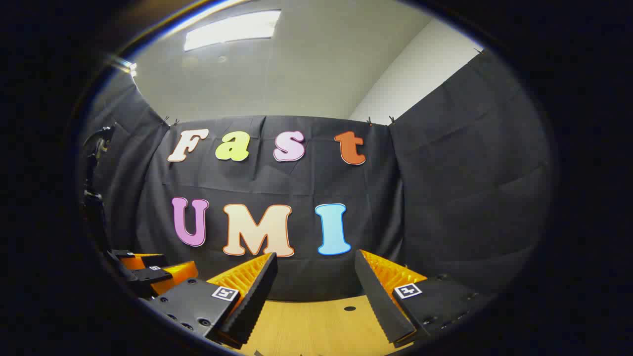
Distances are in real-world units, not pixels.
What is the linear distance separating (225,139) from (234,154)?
0.168 meters

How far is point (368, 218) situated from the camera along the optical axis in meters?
0.833

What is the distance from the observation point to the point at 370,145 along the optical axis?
1.060m

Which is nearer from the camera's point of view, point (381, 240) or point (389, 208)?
point (381, 240)

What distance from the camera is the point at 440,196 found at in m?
0.663

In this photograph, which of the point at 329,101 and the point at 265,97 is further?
the point at 329,101

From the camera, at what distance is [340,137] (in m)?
1.036

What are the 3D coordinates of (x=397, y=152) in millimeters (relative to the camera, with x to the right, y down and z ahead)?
(610, -253, 1063)

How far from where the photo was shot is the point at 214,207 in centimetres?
70.2

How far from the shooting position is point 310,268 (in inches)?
26.43

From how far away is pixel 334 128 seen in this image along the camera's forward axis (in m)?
1.070

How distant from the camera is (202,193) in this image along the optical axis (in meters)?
0.718

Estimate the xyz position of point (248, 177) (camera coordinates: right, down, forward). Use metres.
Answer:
(-0.372, -0.031, 0.821)

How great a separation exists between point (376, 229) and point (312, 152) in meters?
0.644

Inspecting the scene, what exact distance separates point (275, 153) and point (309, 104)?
182.8 centimetres

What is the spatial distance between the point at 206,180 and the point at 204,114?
2361 mm

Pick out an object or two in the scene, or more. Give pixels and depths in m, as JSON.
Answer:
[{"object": "black cloth wall", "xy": [445, 198], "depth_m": 0.629}]

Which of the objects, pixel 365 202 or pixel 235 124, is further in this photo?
pixel 235 124
